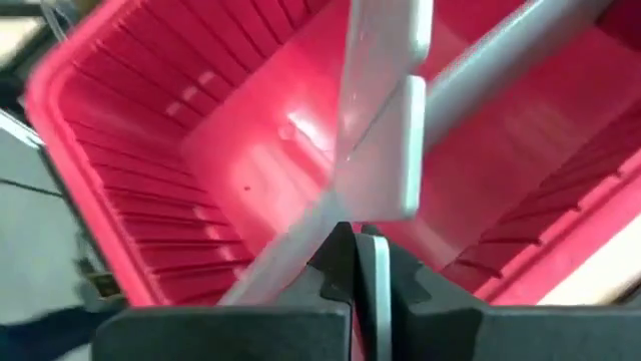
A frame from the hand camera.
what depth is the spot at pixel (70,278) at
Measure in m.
1.47 m
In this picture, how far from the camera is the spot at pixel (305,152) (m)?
0.36 m
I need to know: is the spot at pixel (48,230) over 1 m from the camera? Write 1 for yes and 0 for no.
1
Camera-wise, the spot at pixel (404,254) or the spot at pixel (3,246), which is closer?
the spot at pixel (404,254)
